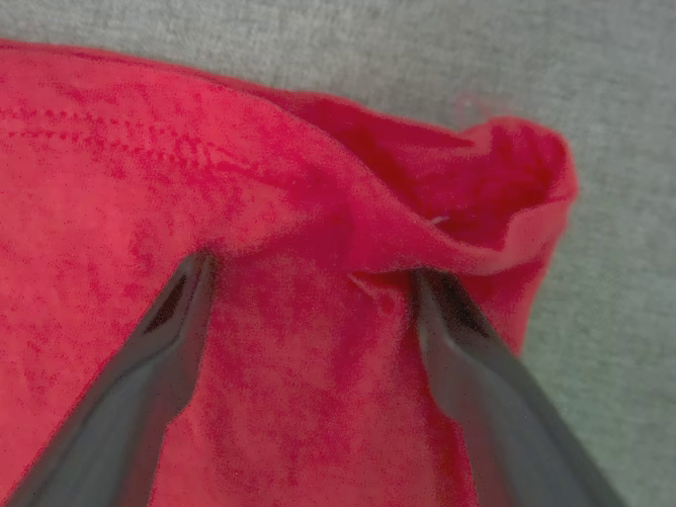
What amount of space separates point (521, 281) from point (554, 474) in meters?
0.051

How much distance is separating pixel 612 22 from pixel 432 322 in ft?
0.265

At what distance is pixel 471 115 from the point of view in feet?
0.366

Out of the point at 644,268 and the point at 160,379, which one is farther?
the point at 644,268

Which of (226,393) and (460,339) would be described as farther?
(226,393)

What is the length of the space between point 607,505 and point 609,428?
61 mm

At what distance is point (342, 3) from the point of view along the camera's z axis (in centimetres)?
11.1

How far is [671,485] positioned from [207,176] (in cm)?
12.4

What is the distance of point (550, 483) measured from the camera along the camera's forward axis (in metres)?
0.065

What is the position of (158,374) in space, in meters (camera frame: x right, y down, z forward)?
(-0.028, 0.019, 0.077)

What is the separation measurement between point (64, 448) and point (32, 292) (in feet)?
0.194

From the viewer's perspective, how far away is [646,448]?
113 millimetres

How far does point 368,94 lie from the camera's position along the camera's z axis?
0.365ft

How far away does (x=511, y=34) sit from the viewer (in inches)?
4.41

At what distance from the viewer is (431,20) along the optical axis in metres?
0.112

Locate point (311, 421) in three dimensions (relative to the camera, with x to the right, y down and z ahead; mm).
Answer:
(-6, 37, 110)

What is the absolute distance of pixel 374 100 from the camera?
111 millimetres

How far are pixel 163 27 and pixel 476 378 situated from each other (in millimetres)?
100

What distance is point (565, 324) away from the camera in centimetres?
11.4

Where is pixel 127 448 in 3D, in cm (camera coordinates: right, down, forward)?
(-2.9, 2.7, 6.7)
